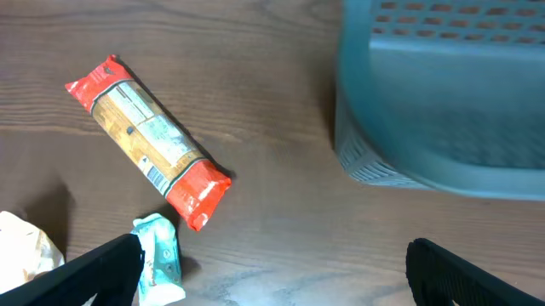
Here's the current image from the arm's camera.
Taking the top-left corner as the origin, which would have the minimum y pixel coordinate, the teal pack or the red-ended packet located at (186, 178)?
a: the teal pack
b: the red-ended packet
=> b: the red-ended packet
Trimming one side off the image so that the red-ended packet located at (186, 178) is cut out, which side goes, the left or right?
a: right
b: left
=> b: left
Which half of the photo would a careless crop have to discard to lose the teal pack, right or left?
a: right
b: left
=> b: left
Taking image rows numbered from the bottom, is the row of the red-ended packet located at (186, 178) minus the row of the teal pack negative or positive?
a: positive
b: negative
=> a: positive
